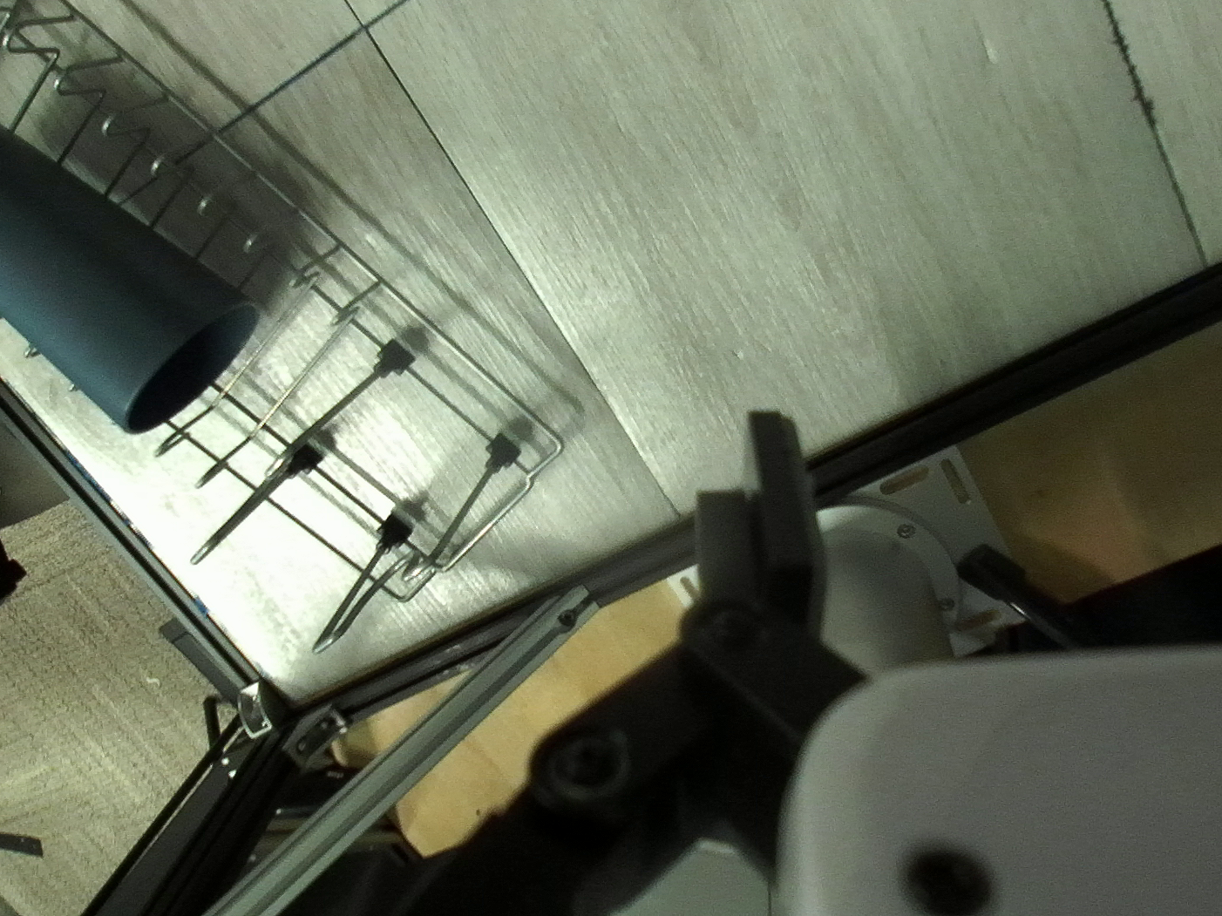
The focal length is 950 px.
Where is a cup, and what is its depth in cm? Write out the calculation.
Pixel: (67, 271)
Edges: (8, 321), (115, 204)
Size in the image = sqrt((115 - 8)^2 + (321 - 204)^2) = 159 px
True size ≈ 7.2 cm
Distance = focal length * true size / size in the image = 950 * 7.2 / 159 = 43.0 cm
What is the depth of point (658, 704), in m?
0.106
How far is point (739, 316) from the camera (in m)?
0.502
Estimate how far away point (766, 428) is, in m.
0.141
